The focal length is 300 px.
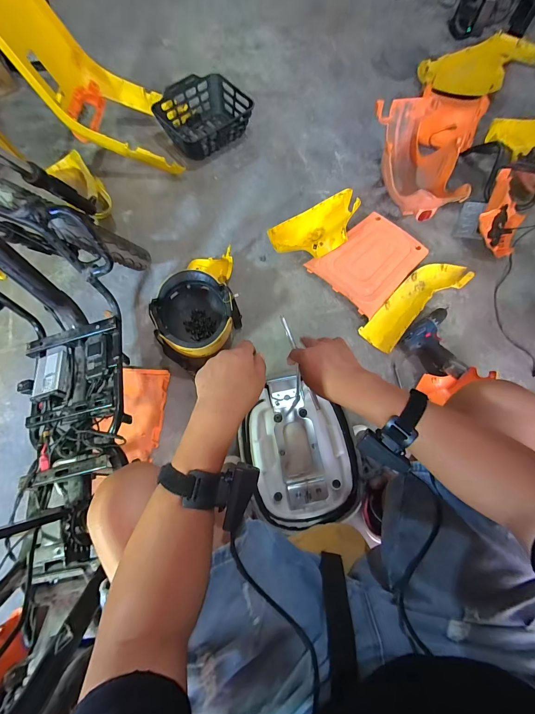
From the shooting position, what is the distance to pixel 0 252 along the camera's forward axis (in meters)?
0.562

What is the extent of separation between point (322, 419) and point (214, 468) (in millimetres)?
475

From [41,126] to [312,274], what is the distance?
1303 millimetres

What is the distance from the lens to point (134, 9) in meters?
1.507

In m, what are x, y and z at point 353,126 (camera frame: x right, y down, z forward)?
(0.348, -0.931, 1.233)

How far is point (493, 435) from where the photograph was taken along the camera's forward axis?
350mm

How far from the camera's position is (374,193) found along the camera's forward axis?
110.8 centimetres

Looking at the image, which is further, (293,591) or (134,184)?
(134,184)

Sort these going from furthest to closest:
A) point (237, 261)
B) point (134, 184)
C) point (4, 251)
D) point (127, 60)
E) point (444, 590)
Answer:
point (127, 60), point (134, 184), point (237, 261), point (4, 251), point (444, 590)

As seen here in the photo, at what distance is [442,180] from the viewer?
1025 millimetres

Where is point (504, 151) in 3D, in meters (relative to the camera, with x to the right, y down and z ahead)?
(0.831, -0.719, 1.068)

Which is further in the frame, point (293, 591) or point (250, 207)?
point (250, 207)

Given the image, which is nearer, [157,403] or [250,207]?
[157,403]

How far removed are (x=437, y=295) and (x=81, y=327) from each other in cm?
100.1

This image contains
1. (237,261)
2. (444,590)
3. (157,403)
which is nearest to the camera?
(444,590)

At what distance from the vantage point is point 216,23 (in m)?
1.470

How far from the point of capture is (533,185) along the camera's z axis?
3.441ft

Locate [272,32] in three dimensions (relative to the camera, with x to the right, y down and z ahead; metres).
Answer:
(0.025, -1.548, 1.455)

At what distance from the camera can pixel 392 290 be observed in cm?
96.1

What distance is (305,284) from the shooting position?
986 millimetres

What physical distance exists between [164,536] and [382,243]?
100.0 cm

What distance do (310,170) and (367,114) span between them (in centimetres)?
37.7

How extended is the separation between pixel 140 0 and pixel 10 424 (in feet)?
6.882
